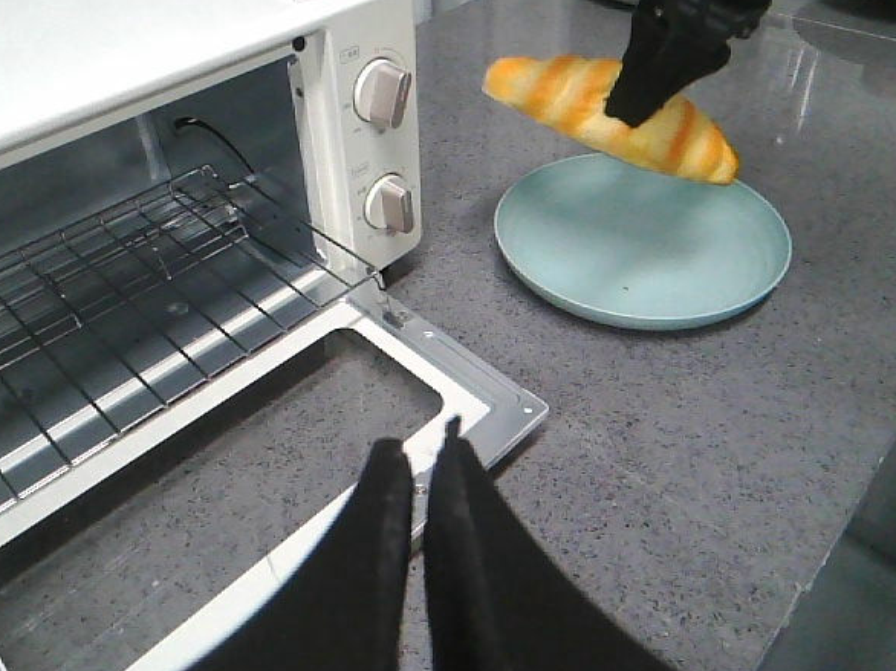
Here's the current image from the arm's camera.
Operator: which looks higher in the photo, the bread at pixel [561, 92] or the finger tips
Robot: the bread at pixel [561, 92]
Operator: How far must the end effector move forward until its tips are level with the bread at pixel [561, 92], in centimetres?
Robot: 35.1 cm
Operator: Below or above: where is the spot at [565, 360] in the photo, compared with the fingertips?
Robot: above
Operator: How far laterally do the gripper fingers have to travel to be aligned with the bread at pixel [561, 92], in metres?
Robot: 0.087 m right
